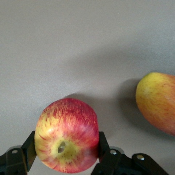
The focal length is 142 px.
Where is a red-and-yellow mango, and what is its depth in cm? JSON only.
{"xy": [168, 105], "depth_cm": 13.4}
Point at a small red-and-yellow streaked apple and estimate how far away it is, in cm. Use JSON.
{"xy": [66, 135], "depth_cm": 12.8}
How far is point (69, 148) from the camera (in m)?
0.131
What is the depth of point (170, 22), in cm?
17.4
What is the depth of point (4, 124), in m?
0.211
